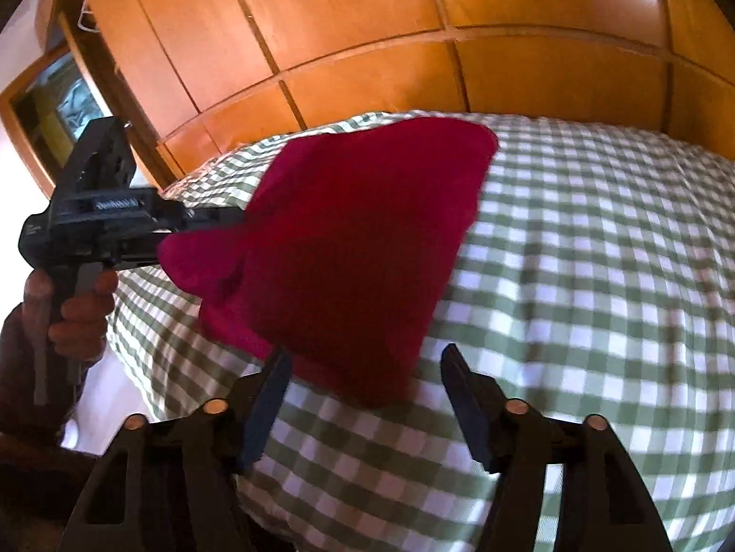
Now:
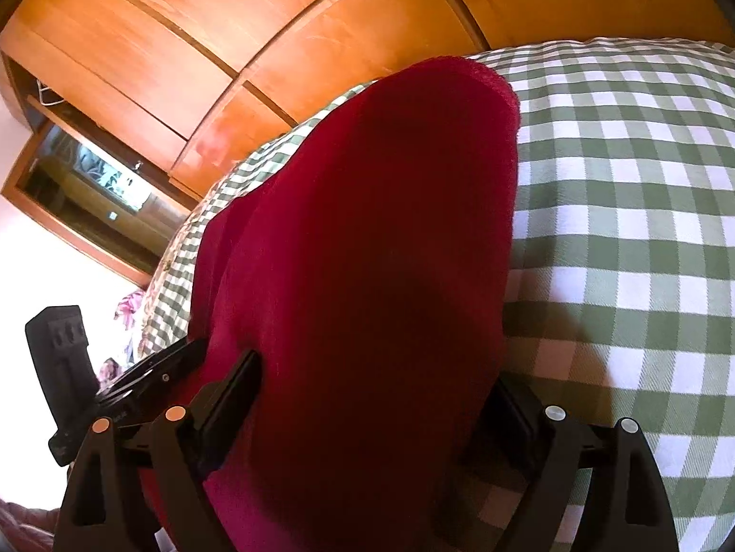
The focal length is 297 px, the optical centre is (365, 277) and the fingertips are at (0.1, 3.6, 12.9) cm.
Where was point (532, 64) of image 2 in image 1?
[511, 133]
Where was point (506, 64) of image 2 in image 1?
[495, 128]
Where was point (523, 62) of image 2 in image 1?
[506, 130]
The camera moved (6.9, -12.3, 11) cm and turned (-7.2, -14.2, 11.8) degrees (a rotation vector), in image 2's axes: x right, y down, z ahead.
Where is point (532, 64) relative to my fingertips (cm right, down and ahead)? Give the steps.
Match in image 1: (511, 133)
Lens distortion: too large to triangulate
Estimated depth ≈ 15.1 cm
Right of the camera ≈ 12.5 cm
Down from the camera ≈ -15.9 cm
Offset = (right, down, depth) − fingertips = (12.5, -15.9, 15.1) − (0.1, 3.6, 12.9) = (12.4, -19.5, 2.2) cm
Is that point where the fingertips would close? no
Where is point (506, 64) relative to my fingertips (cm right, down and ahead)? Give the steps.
Match in image 1: (495, 128)
Lens distortion: too large to triangulate
Estimated depth ≈ 17.2 cm
Right of the camera ≈ 11.4 cm
Down from the camera ≈ -17.2 cm
Offset = (right, down, depth) − fingertips = (11.4, -17.2, 17.2) − (0.1, 3.6, 12.9) = (11.3, -20.8, 4.3) cm
Is that point where the fingertips would close? no
